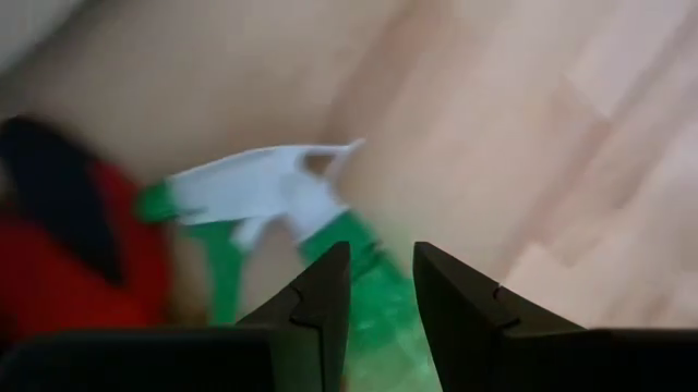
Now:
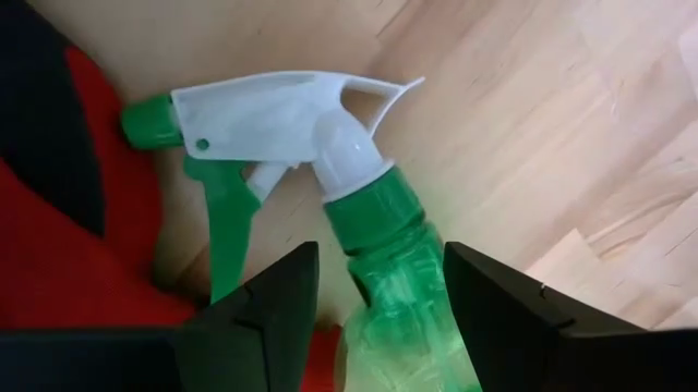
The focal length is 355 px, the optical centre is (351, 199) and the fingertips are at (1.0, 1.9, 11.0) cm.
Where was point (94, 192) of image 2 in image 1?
[116, 256]
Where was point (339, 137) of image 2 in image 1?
[297, 190]
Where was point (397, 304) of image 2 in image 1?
[366, 318]
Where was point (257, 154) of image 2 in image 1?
[239, 213]
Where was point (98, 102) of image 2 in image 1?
[115, 194]
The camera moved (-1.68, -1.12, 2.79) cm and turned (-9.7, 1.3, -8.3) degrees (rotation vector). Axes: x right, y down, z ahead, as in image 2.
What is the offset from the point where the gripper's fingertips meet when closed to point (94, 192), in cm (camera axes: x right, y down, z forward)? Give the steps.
Match in image 1: (116, 256)
Lens distortion: small
Without the rotation = (116, 256) rotated by (9.7, -1.3, 8.3) degrees = (104, 161)
Shift in y = 161 − 192 = -31 px
Pixels from centre = 161 − 199 = -38 px
Depth = (focal length × move down − pixels from centre × move ahead) / shift = (355 × (-1.12) − (-38) × 2.79) / (-31) = (-397.6 − (-106.02)) / (-31) = -291.58 / (-31) = 9.4 cm
Right of the camera = (x − centre x) × depth / focal length = (94 − 351) × 9.4 / 355 = -6.8 cm
Down from the camera = (y − centre y) × depth / focal length = (192 − 199) × 9.4 / 355 = -0.2 cm
Offset = (right, down, depth) − fingertips = (-6.8, -0.2, 9.4) − (1.0, 1.9, 11.0) = (-7.8, -2.1, -1.6) cm
Would closing now pinch that exact spot? no
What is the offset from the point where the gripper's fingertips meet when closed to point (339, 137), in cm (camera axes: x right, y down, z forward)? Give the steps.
Match in image 1: (297, 190)
Lens distortion: small
Without the rotation = (297, 190) rotated by (9.7, -1.3, 8.3) degrees = (294, 121)
Shift in x = 294 − 339 = -45 px
Pixels from centre = 294 − 351 = -57 px
Depth = (focal length × move right − pixels from centre × move ahead) / shift = (355 × (-1.68) − (-57) × 2.79) / (-45) = (-596.4 − (-159.03)) / (-45) = -437.37 / (-45) = 9.7 cm
Right of the camera = (x − centre x) × depth / focal length = (339 − 351) × 9.7 / 355 = -0.3 cm
Down from the camera = (y − centre y) × depth / focal length = (137 − 199) × 9.7 / 355 = -1.7 cm
Offset = (right, down, depth) − fingertips = (-0.3, -1.7, 9.7) − (1.0, 1.9, 11.0) = (-1.3, -3.6, -1.3) cm
Would closing now pinch that exact spot? no
